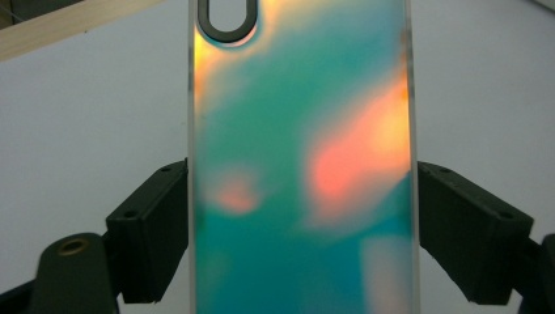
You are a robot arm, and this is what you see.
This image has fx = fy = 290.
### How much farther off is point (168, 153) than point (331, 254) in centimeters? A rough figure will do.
13 centimeters

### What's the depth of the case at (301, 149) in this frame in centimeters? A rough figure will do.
8 centimeters

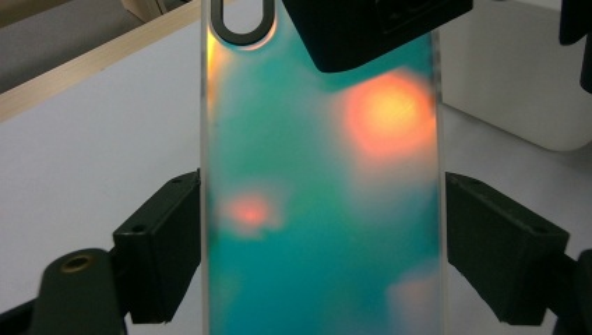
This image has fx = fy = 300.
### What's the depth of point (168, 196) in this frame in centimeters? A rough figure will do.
8 centimeters

